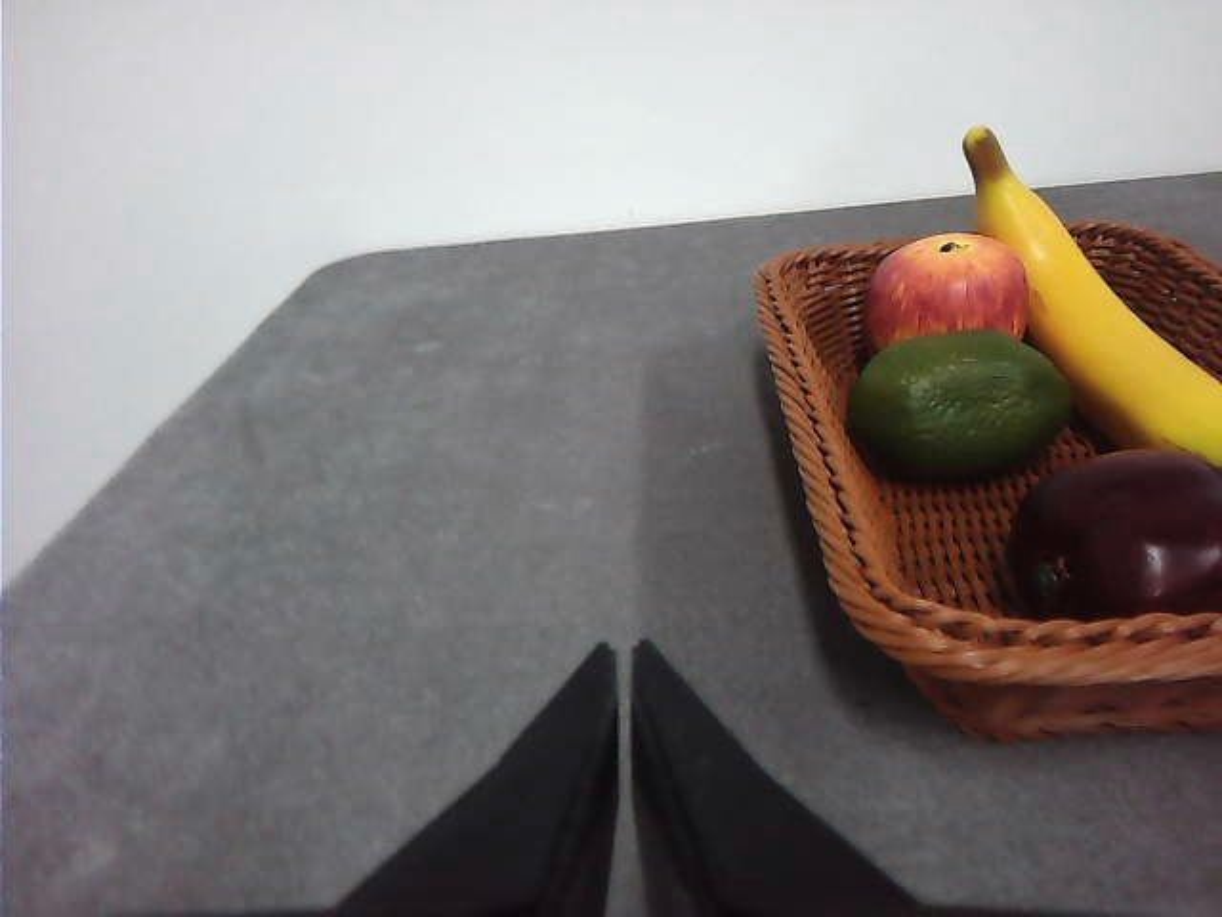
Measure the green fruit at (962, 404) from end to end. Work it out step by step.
Real size ≈ 8.2 cm
Opposite edges: (848, 416), (1070, 393)
Size in the image = sqrt((1070 - 848)^2 + (416 - 393)^2) = 223 px
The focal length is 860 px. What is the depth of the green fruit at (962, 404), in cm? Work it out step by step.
Distance = focal length * real size / size in the image = 860 * 8.2 / 223 = 31.6 cm
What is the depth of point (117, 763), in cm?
27.6
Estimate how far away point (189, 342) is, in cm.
75.9
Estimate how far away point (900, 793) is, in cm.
23.9
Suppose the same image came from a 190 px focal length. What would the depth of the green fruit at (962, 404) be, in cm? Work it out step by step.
Distance = focal length * real size / size in the image = 190 * 8.2 / 223 = 7.0 cm
